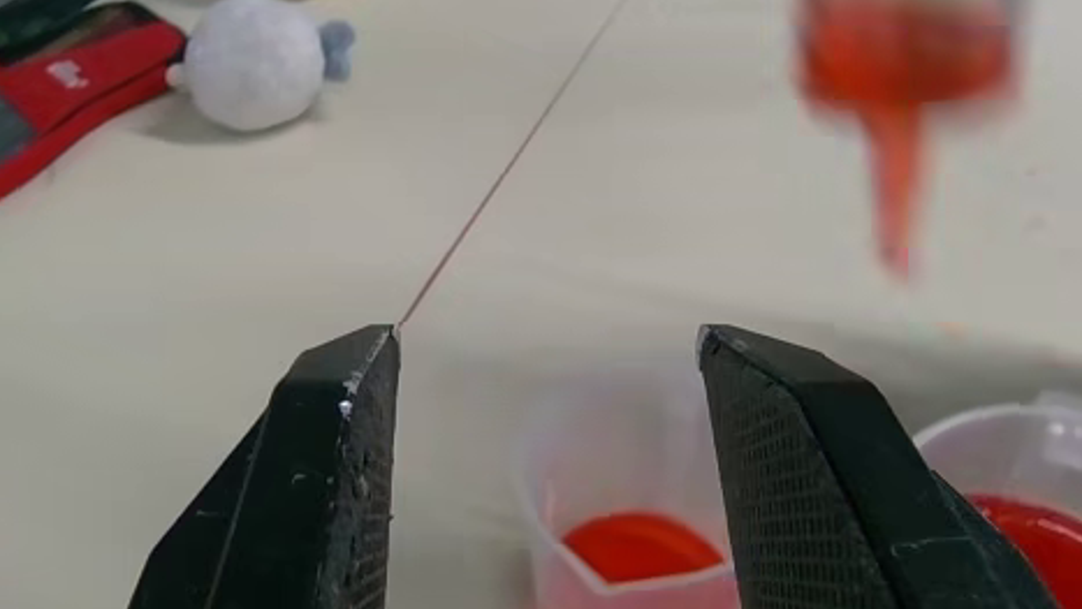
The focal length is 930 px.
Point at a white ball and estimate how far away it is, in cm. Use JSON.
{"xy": [258, 63], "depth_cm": 50.6}
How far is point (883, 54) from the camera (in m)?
0.151
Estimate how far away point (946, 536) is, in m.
0.063
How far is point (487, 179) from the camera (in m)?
0.488
